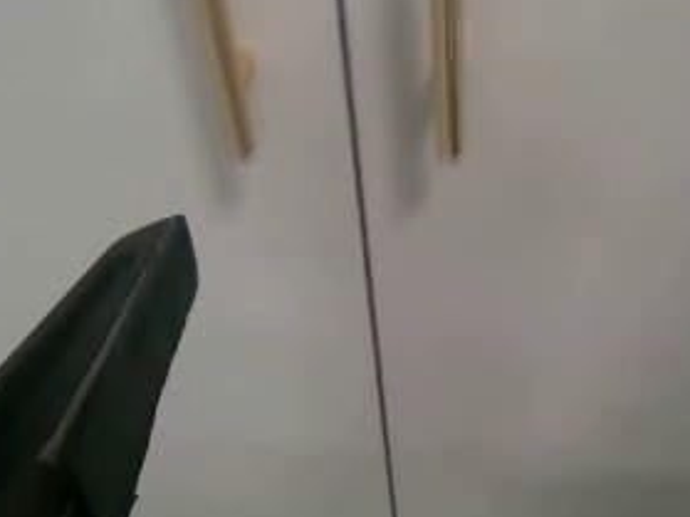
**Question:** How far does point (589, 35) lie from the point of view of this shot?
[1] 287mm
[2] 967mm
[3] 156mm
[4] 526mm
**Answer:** [1] 287mm

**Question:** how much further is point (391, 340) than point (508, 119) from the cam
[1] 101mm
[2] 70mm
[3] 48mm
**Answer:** [1] 101mm

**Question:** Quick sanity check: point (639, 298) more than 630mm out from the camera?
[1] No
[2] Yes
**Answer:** [1] No

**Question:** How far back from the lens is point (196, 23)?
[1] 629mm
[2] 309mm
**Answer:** [2] 309mm

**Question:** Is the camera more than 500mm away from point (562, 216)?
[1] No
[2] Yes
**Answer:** [1] No

